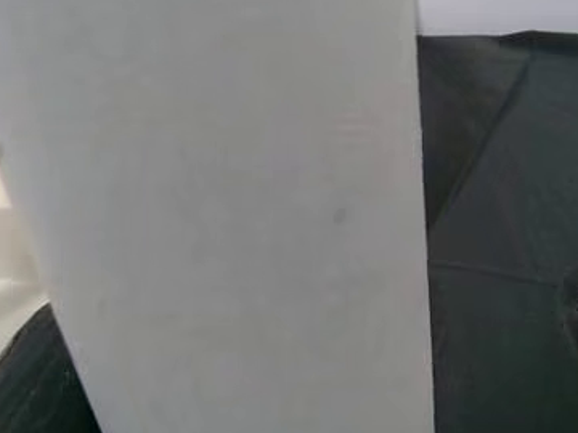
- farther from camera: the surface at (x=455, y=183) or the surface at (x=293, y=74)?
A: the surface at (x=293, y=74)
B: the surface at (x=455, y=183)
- B
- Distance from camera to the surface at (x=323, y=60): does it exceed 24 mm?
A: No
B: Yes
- B
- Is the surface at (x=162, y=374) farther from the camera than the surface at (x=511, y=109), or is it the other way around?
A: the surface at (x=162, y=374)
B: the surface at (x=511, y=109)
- B
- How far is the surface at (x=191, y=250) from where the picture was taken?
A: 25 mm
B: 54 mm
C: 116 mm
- B
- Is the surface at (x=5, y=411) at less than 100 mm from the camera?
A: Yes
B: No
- A
